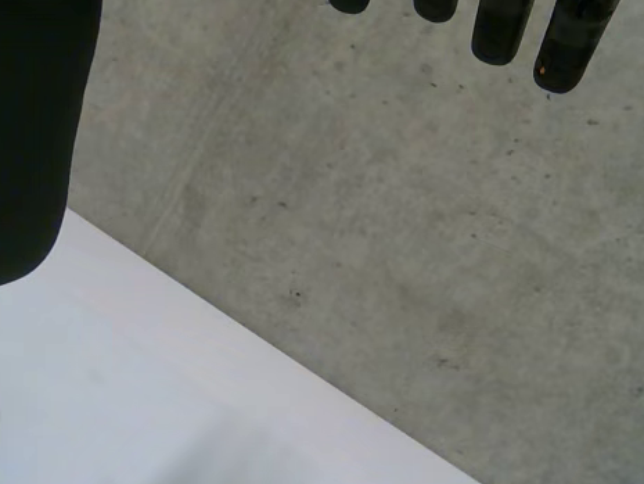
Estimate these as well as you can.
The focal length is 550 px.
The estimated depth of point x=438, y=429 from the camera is 0.708 m.
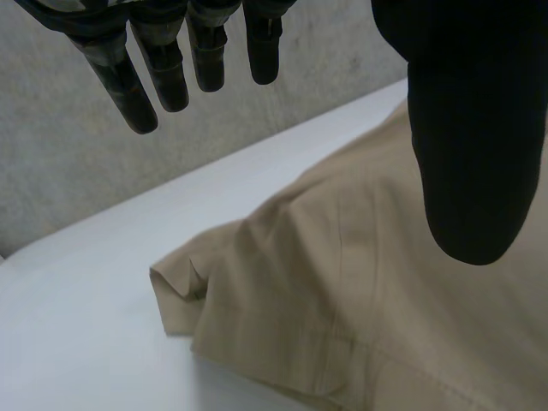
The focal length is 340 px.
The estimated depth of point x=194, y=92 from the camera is 0.623 m.
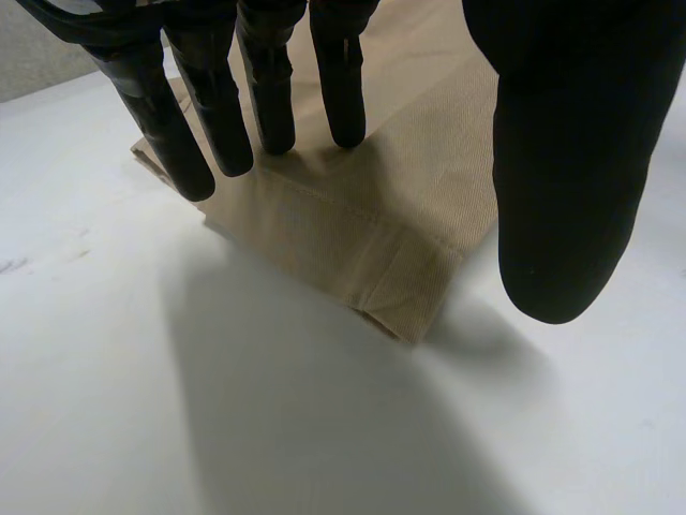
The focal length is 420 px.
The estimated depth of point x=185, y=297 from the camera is 0.174 m.
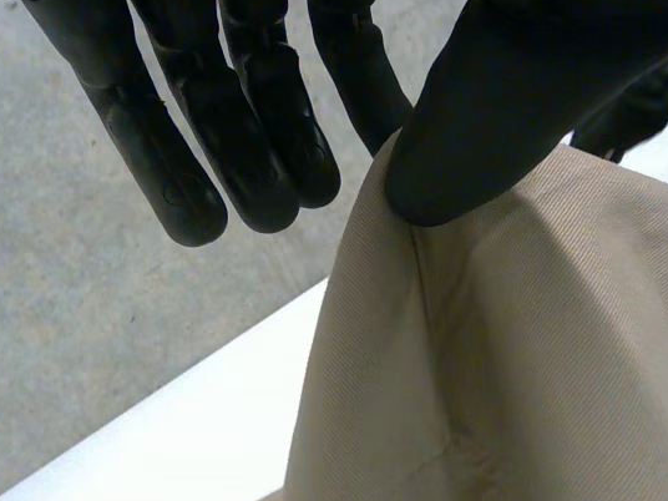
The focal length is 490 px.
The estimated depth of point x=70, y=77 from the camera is 0.572 m.
